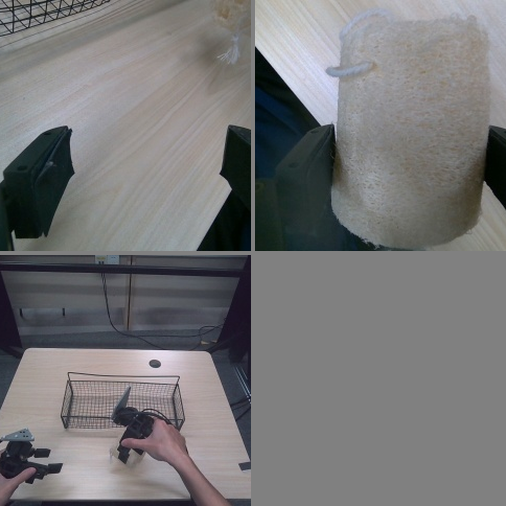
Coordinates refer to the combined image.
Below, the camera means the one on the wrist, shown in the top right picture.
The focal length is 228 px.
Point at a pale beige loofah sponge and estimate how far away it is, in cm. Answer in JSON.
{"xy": [409, 120], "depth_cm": 7.1}
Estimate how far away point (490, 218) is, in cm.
19.2
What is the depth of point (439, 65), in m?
0.07
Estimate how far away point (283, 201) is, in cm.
6.6
